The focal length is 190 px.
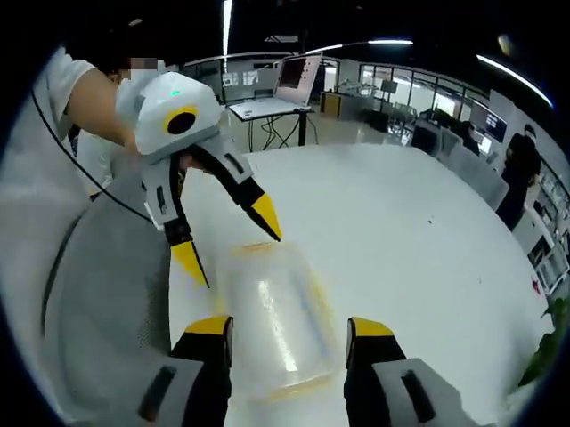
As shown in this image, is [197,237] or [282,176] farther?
[282,176]

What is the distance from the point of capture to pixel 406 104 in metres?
3.630

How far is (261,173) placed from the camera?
0.511 meters

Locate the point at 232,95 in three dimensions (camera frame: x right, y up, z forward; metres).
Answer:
(-1.639, 4.074, 4.554)

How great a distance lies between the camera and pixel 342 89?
3.959m

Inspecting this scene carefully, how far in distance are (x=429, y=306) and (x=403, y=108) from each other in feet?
18.328

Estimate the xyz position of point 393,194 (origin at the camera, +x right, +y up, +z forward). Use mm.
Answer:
(297, 93, 455)

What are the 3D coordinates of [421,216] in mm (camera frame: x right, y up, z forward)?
(348, 29, 391)

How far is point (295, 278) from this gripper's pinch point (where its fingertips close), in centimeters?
15.7

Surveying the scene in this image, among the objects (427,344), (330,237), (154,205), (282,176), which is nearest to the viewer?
(154,205)

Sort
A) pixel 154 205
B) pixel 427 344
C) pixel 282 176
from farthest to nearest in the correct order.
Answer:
1. pixel 282 176
2. pixel 427 344
3. pixel 154 205

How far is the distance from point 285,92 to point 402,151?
0.620 meters

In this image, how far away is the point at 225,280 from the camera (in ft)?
0.912

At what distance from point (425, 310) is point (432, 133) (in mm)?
4190

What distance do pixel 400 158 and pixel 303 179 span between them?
1.635ft

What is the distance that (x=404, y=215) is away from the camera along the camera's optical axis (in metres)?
0.391

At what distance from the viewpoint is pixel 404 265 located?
29.2cm

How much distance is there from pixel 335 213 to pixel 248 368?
0.332 meters

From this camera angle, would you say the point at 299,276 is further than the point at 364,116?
No

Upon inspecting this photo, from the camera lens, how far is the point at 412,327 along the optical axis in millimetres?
209

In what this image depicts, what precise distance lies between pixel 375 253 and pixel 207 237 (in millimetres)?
319

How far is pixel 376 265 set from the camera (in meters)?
0.296

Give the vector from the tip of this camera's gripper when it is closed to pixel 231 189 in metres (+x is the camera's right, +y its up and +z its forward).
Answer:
(-0.067, 0.094, 0.053)

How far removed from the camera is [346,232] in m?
0.352

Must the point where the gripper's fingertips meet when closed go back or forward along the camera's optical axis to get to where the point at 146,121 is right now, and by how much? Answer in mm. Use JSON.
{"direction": "back", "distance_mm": 33}

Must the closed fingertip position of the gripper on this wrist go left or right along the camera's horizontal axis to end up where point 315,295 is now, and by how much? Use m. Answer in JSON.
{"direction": "right", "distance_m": 0.032}

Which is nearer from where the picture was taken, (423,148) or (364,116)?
(423,148)
